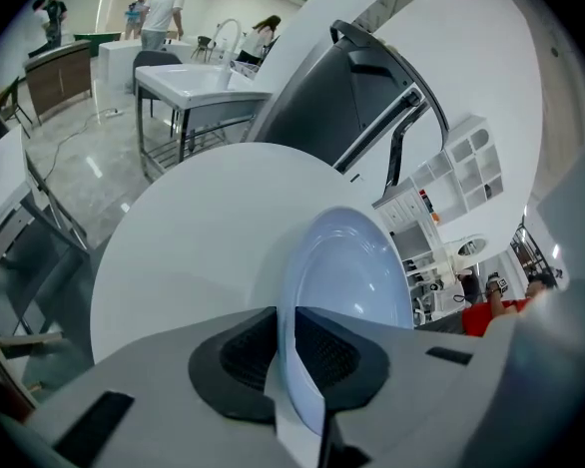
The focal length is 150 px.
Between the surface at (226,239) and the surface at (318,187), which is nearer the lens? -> surface at (226,239)
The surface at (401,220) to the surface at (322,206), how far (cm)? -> 170.4
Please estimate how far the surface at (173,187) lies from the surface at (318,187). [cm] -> 19.1
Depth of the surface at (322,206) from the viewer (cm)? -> 21.4
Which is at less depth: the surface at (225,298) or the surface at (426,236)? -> surface at (225,298)
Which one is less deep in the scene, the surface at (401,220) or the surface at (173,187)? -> surface at (173,187)
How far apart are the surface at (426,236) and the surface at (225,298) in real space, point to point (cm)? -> 213.0
